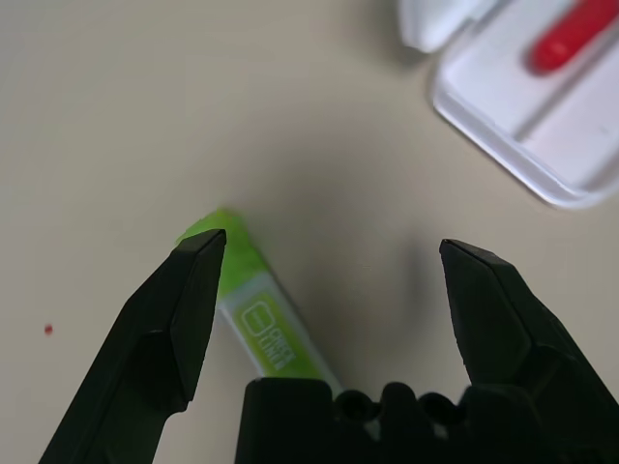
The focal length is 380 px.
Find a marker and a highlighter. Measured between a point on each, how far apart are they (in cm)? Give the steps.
Marker: at (570, 38), depth ≈ 14.8 cm
Highlighter: at (259, 310), depth ≈ 15.9 cm
Gap in the image plane ≈ 16.4 cm
Depth gap = 15.9 − 14.8 = 1.1 cm
Distance = √(gap in the image plane² + depth gap²) = √(16.4² + 1.1²) = 16.4 cm
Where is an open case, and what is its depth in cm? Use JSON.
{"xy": [513, 134], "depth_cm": 15.7}
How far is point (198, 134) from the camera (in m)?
0.180
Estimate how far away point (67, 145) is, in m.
0.190
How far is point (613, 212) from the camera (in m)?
0.150
